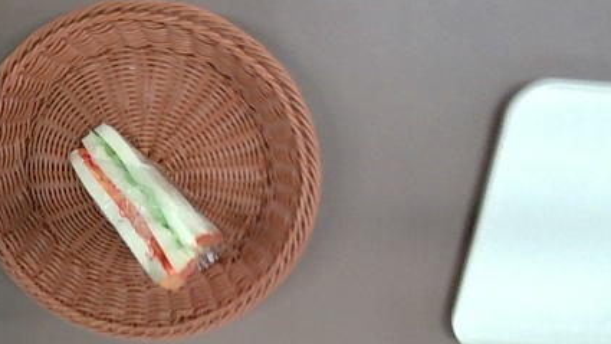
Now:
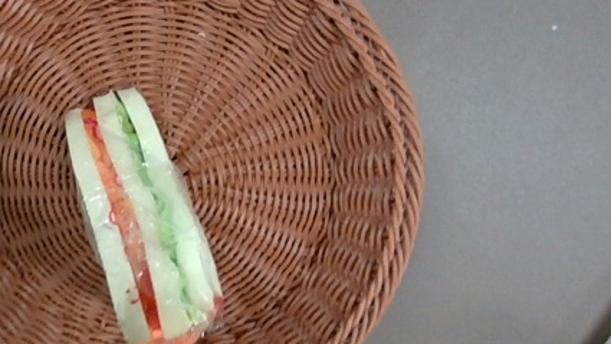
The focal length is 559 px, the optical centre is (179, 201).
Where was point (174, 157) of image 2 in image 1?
[148, 154]
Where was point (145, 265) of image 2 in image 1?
[151, 235]
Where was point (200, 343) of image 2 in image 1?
[218, 262]
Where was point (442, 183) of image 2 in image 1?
[335, 94]
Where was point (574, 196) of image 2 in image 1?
[431, 64]
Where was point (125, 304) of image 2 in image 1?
[147, 262]
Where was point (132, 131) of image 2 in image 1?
[113, 153]
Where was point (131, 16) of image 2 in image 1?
[82, 75]
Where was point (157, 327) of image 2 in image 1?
[170, 268]
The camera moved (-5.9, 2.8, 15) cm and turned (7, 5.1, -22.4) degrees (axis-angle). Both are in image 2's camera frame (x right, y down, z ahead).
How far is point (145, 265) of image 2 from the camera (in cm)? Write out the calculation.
In image 1: (151, 235)
Lens distortion: small
With the camera's turn undone = (151, 235) rotated by (-7, -5.1, 22.4) degrees = (77, 280)
Shift in x = 77 - 145 = -68 px
Pixels from centre = 77 - 179 = -102 px
Depth = (focal length × move right - pixels from centre × move ahead) / shift = (559 × (-5.9) - (-102) × 15) / (-68) = (-3298.1 - (-1530)) / (-68) = -1768.1 / (-68) = 26.0 cm
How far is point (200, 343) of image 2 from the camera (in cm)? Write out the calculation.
In image 1: (218, 262)
Lens distortion: small
With the camera's turn undone = (218, 262) rotated by (-7, -5.1, 22.4) degrees = (130, 332)
Shift in x = 130 - 200 = -70 px
Pixels from centre = 130 - 179 = -49 px
Depth = (focal length × move right - pixels from centre × move ahead) / shift = (559 × (-5.9) - (-49) × 15) / (-70) = (-3298.1 - (-735)) / (-70) = -2563.1 / (-70) = 36.6 cm
